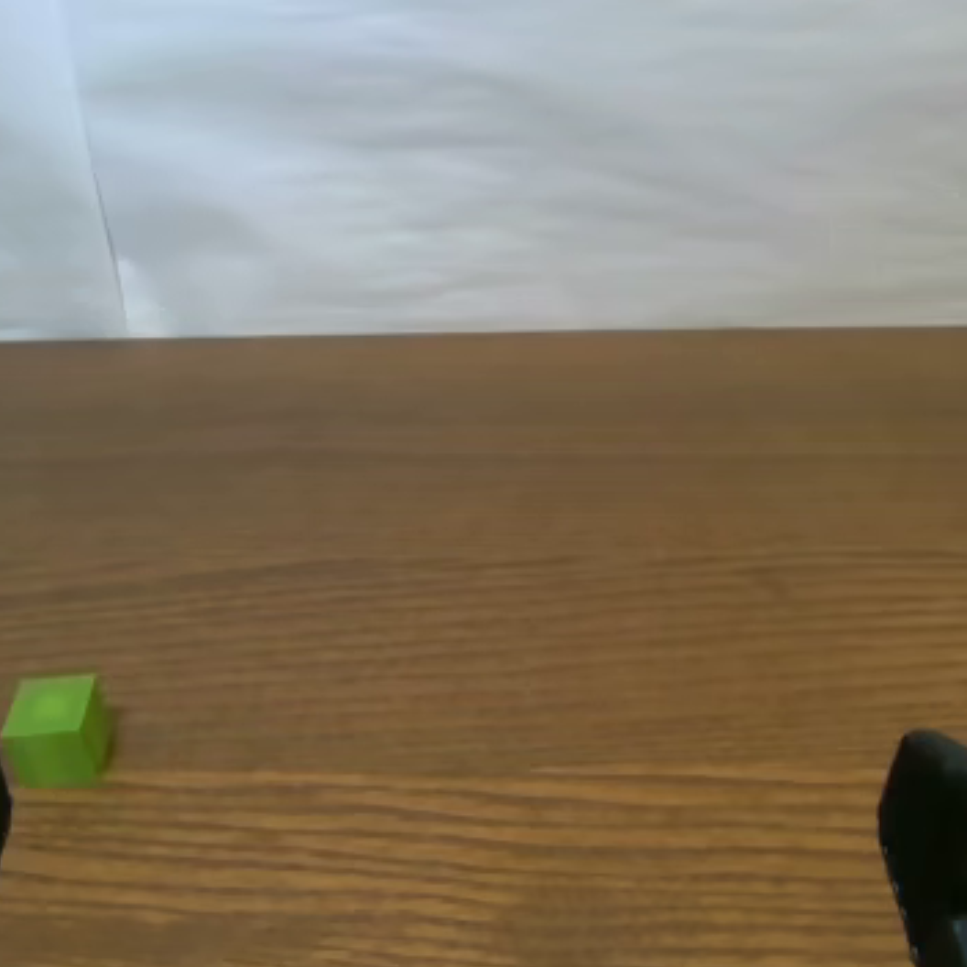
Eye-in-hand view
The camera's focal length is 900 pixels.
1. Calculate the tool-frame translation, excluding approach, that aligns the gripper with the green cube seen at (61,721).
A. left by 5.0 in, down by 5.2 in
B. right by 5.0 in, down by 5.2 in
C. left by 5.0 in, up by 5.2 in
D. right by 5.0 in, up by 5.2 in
A. left by 5.0 in, down by 5.2 in
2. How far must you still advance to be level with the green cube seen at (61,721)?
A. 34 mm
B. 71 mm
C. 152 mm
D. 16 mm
C. 152 mm
